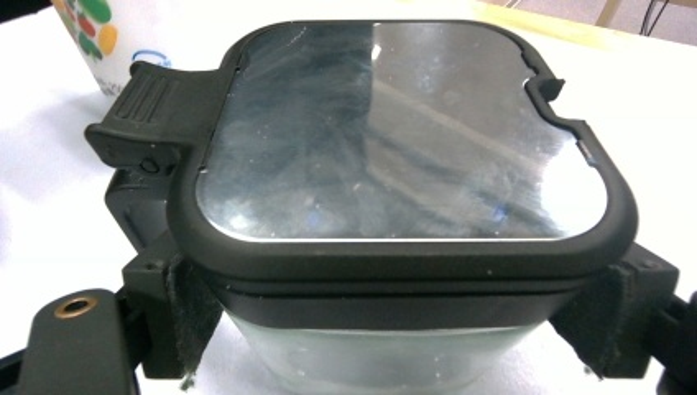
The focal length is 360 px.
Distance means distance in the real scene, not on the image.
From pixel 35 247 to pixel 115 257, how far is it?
40 mm

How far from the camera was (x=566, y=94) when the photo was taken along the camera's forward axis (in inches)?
8.38

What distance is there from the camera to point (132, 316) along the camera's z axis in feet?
0.211

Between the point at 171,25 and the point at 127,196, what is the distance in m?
0.113

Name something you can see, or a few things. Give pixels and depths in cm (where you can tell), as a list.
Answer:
- container (370,353)
- pouch (92,33): 16.5 cm

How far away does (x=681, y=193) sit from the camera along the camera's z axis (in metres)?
0.162

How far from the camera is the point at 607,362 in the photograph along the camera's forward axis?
0.073 m

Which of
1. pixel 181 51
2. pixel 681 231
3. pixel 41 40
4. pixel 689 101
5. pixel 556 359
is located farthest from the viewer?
pixel 41 40

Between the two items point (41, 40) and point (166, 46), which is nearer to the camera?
point (166, 46)

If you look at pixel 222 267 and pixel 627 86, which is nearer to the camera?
pixel 222 267

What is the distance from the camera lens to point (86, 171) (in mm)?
188

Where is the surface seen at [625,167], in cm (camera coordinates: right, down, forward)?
(13.6, -1.5, 17.4)

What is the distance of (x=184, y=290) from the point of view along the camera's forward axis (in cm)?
7.0

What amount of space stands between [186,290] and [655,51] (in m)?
0.358

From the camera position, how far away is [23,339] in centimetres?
12.0

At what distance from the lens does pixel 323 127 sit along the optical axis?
69 millimetres

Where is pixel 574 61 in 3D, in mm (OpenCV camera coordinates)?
(151, -90, 236)

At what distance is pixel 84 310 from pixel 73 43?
312mm
